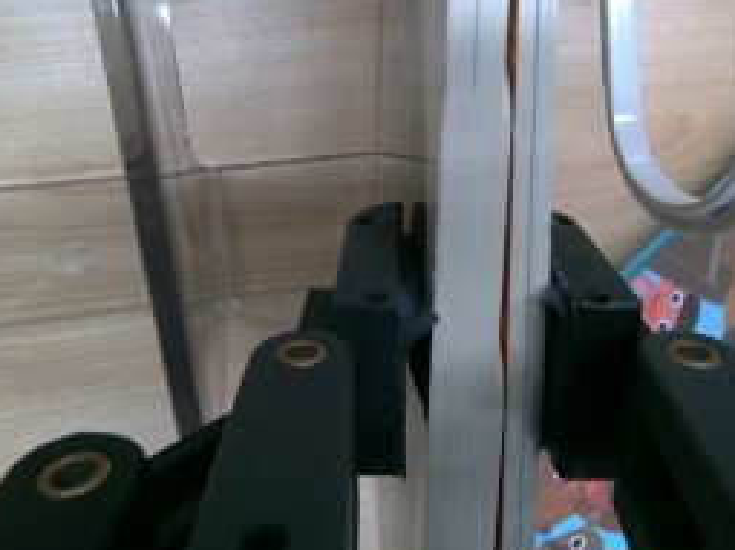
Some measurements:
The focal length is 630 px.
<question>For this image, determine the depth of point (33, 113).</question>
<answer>approximately 17.9 cm</answer>
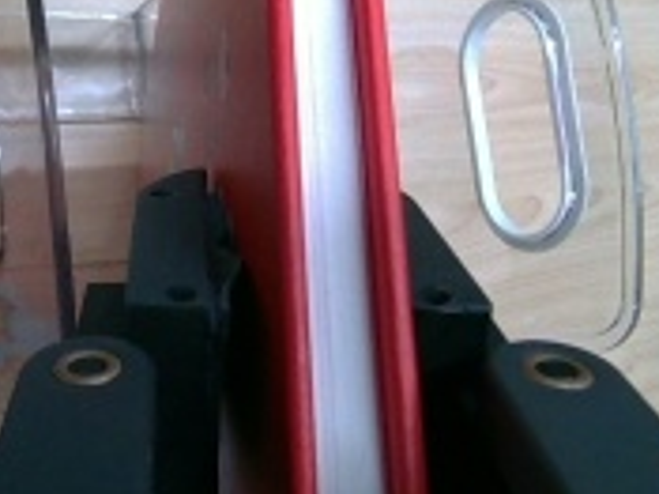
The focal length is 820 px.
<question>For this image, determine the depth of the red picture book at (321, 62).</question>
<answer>approximately 8.3 cm</answer>
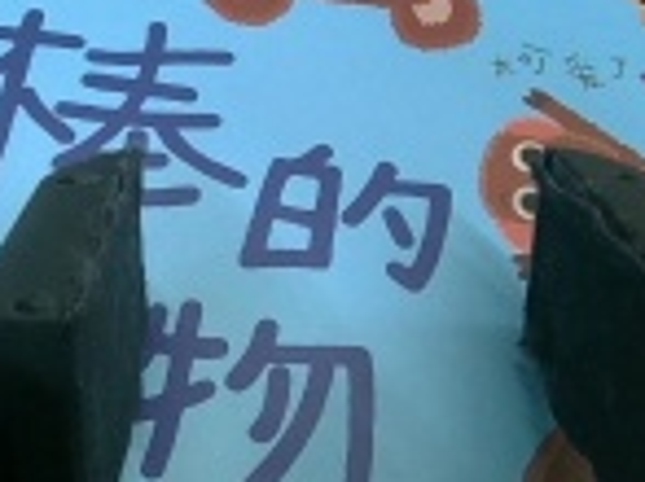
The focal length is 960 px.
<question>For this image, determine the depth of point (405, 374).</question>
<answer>approximately 10.9 cm</answer>
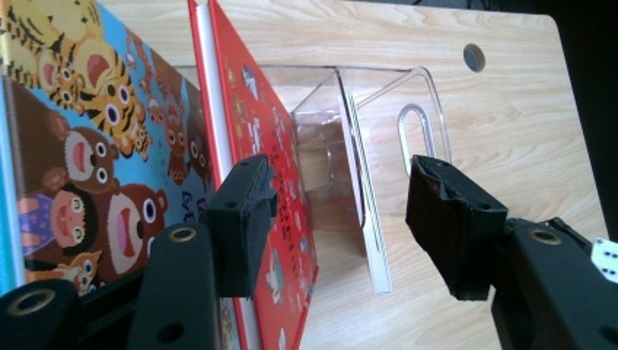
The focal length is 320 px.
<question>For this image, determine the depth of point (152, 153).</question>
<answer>approximately 15.9 cm</answer>
